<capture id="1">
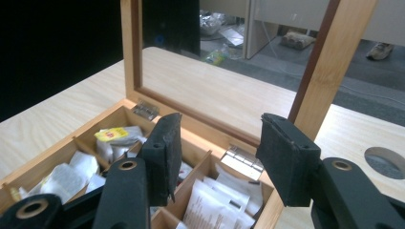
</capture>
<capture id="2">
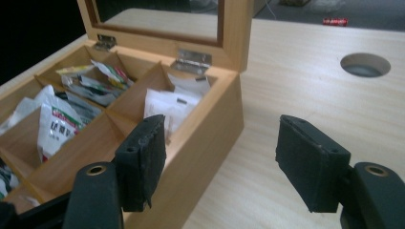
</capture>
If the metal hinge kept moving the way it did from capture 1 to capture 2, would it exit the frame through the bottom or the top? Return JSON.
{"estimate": "the top"}
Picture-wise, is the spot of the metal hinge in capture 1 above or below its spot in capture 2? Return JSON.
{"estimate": "below"}
